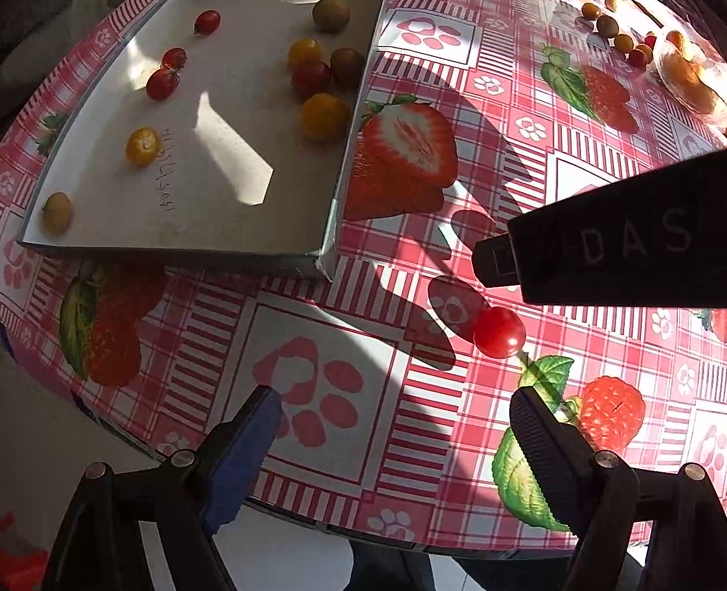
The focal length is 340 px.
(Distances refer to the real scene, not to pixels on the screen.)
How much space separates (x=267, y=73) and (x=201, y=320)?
0.16m

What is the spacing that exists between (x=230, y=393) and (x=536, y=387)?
0.14m

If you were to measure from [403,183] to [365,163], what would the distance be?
22 mm

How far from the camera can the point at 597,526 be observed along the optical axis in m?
0.04

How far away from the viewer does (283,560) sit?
0.61 meters

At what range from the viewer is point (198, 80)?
0.591 feet

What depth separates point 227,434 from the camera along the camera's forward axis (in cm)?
8.2

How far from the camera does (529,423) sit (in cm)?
8.8

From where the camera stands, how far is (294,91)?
0.17 m

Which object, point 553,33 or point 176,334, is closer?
point 176,334

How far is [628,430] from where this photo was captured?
0.406ft

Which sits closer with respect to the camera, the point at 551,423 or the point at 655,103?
the point at 551,423

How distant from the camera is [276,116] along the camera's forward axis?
16.8 cm

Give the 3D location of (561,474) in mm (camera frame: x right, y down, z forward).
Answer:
(48, 45, 65)

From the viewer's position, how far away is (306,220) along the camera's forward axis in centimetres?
15.2

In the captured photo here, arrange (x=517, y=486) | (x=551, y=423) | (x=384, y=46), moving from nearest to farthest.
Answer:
(x=551, y=423), (x=517, y=486), (x=384, y=46)

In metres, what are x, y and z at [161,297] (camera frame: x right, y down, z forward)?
(-0.104, 0.001, 0.151)

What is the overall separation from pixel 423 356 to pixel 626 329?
0.366 feet

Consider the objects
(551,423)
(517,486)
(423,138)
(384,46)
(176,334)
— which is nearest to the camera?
(551,423)

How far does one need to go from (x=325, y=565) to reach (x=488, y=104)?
88.9 centimetres

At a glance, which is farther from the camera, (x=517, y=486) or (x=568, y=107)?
(x=568, y=107)

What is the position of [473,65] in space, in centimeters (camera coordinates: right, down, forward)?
(7.0, -15.6, 18.1)

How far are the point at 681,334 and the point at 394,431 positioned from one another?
17.8 cm
